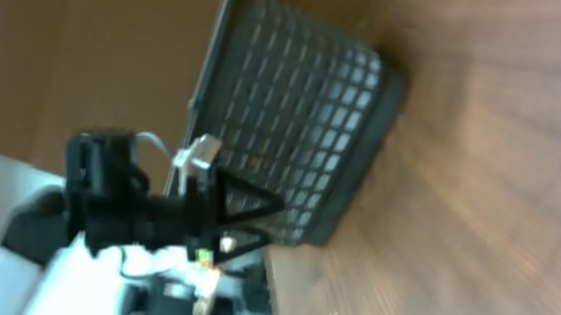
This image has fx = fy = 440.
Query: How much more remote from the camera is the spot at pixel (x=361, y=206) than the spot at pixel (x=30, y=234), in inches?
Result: Approximately 10.2 inches.
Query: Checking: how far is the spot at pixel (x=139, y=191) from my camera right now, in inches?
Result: Approximately 17.3 inches.
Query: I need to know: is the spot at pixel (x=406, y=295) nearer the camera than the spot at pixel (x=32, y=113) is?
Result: Yes.
